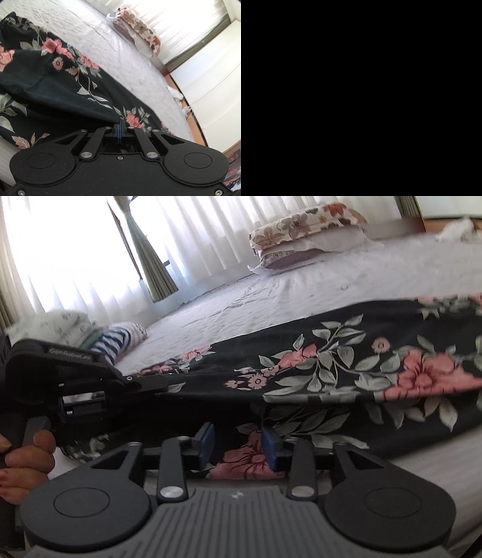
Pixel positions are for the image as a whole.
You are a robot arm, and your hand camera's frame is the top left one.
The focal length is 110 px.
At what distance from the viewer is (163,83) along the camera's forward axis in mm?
1316

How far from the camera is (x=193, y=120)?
1119 mm

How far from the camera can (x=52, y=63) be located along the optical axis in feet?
0.574

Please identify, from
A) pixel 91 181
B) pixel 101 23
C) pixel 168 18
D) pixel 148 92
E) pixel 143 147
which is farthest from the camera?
pixel 168 18

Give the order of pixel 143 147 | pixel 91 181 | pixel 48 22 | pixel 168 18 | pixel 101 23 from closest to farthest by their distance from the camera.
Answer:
pixel 91 181 < pixel 143 147 < pixel 48 22 < pixel 101 23 < pixel 168 18

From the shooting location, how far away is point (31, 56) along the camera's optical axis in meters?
0.144

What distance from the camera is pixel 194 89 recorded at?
132.2 centimetres

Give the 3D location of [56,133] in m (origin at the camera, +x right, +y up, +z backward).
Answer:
(-0.091, -0.054, -0.135)

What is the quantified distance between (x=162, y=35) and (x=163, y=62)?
1.614 feet

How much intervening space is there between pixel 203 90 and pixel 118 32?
1.291m

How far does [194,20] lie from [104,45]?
1.871 m

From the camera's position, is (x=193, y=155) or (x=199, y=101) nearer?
(x=193, y=155)

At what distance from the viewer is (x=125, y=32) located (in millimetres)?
1099

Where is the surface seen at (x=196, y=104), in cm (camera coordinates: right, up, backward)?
(97.1, -11.9, -120.5)

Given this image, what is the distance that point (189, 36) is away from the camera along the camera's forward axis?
59.75 inches

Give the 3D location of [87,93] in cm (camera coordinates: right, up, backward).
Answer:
(-6.3, 0.3, -21.3)

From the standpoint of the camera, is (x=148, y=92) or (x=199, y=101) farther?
(x=199, y=101)

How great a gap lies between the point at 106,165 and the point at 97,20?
102.0cm

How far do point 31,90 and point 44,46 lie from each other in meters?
0.116

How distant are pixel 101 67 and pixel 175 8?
69.13 inches

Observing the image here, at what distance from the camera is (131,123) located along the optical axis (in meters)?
0.303

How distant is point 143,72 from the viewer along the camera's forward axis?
2.716ft

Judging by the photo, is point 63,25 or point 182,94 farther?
point 182,94
